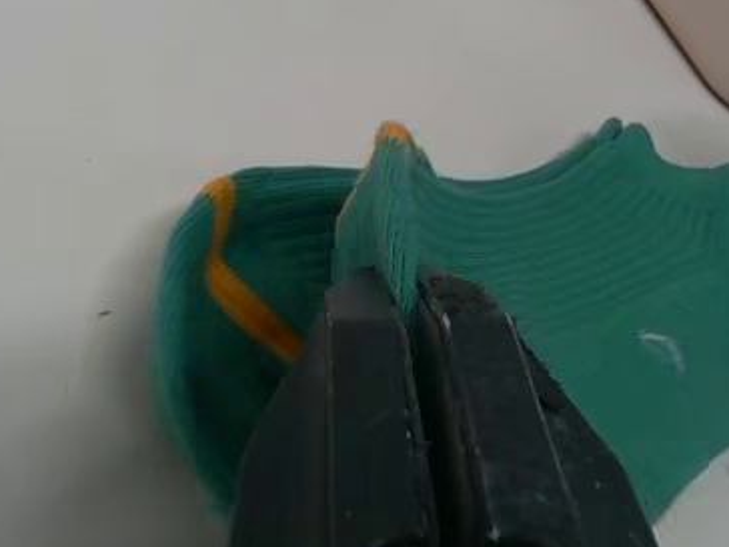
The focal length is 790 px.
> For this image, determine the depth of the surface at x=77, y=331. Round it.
Approximately 12 cm.
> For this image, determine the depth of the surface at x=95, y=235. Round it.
Approximately 14 cm.
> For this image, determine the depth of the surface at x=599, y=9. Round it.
Approximately 36 cm.
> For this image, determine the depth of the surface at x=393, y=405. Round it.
Approximately 7 cm.
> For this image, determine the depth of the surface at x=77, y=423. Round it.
Approximately 12 cm.
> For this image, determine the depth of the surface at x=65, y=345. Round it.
Approximately 12 cm.
